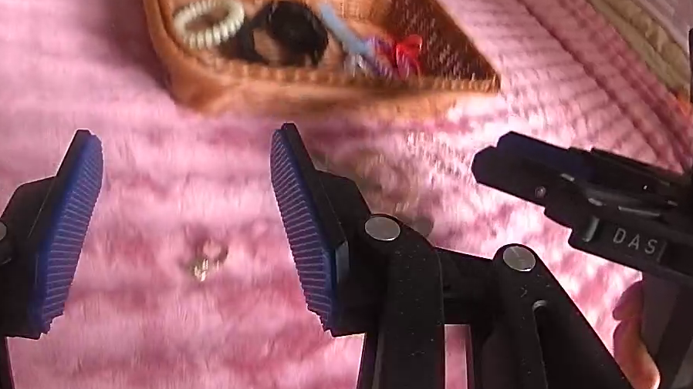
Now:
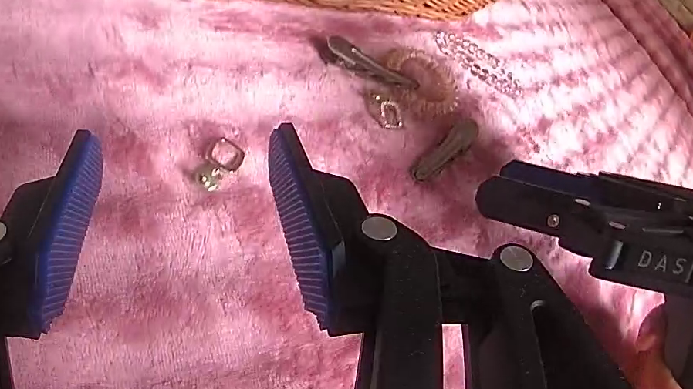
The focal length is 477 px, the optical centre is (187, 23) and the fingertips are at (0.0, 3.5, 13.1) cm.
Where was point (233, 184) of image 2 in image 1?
[218, 274]
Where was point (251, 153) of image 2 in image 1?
[233, 249]
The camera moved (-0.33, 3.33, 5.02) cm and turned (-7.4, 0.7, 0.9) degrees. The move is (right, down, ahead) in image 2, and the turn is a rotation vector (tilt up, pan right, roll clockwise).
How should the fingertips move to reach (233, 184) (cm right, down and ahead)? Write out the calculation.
Match in image 1: (218, 274)
Lens distortion: too large to triangulate
Depth by eye ≈ 17.3 cm
Right of the camera ≈ 1.7 cm
Down from the camera ≈ 6.1 cm
Offset = (right, down, depth) - fingertips = (1.7, 6.1, 17.3) - (0.0, 3.5, 13.1) = (1.7, 2.6, 4.2) cm
Between the fingers? no
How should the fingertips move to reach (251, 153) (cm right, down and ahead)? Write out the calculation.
Match in image 1: (233, 249)
Lens distortion: too large to triangulate
Depth by eye ≈ 18.7 cm
Right of the camera ≈ 2.6 cm
Down from the camera ≈ 5.3 cm
Offset = (right, down, depth) - fingertips = (2.6, 5.3, 18.7) - (0.0, 3.5, 13.1) = (2.6, 1.8, 5.6) cm
Between the fingers? no
